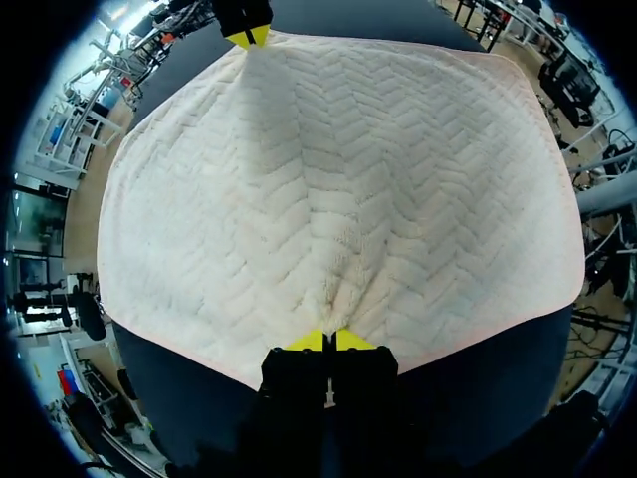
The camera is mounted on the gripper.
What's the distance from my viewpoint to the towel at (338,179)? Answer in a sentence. The depth is 15.9cm.
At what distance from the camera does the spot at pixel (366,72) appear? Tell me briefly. Somewhere near 16.8cm.
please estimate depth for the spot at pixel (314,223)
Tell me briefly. About 15.8cm from the camera.
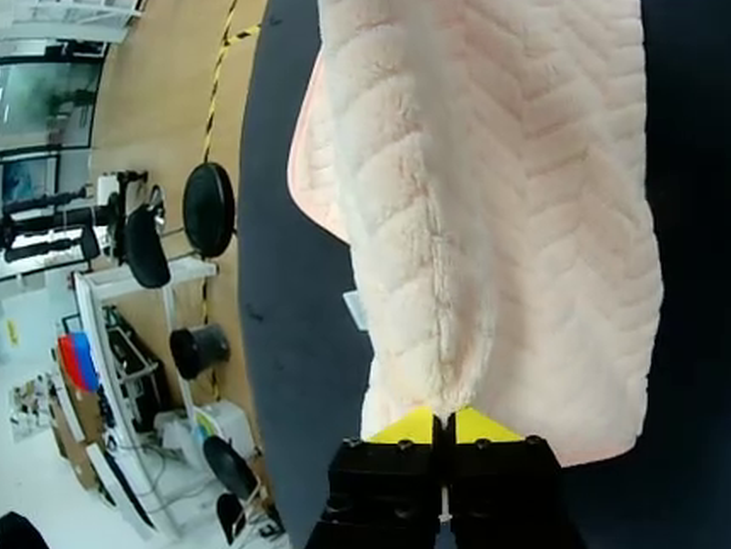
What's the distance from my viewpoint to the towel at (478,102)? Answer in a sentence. The depth is 13.4cm.
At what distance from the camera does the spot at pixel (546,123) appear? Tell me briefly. Somewhere near 13.1cm.
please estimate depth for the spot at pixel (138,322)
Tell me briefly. About 288.6cm from the camera.
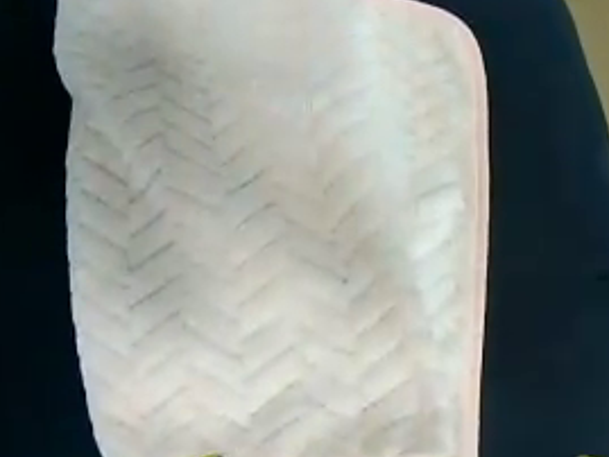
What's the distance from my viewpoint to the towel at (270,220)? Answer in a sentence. The depth is 21.7cm.
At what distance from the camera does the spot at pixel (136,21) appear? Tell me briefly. Somewhere near 23.0cm.
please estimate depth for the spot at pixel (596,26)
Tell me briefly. About 120.3cm from the camera.
